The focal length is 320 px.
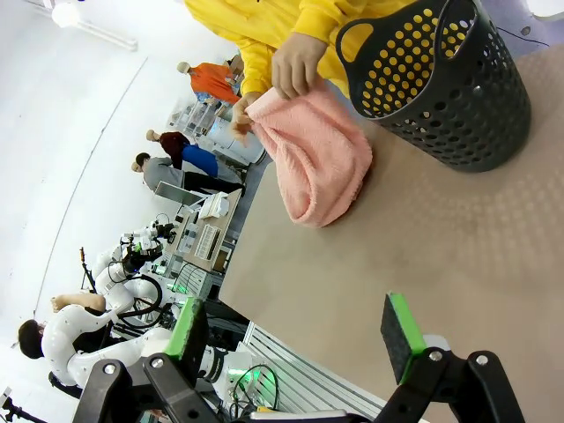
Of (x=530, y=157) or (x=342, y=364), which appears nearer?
(x=530, y=157)

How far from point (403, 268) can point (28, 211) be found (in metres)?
3.77

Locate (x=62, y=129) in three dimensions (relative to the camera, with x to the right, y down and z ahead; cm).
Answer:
(-254.0, -101.8, 295.5)

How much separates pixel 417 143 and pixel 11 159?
401.0 centimetres

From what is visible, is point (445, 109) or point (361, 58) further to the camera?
point (361, 58)

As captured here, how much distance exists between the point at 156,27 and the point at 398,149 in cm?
368.7

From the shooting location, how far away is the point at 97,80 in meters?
3.14

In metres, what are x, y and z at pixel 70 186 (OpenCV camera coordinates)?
(-2.356, -0.348, 2.994)

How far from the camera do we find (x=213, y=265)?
5.855 ft

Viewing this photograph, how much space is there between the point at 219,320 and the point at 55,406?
2713 mm

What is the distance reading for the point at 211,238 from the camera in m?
1.92

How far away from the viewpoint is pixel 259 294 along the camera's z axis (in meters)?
0.91

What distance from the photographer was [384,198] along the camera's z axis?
2.008ft

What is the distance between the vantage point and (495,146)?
35.5 cm

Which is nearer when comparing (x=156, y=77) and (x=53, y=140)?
(x=53, y=140)

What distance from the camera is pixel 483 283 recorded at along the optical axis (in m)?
0.36

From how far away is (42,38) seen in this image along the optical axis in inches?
108.13

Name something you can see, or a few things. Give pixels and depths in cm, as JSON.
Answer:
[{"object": "basket", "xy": [449, 79], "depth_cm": 28.1}, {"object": "towel", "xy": [317, 159], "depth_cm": 65.6}]
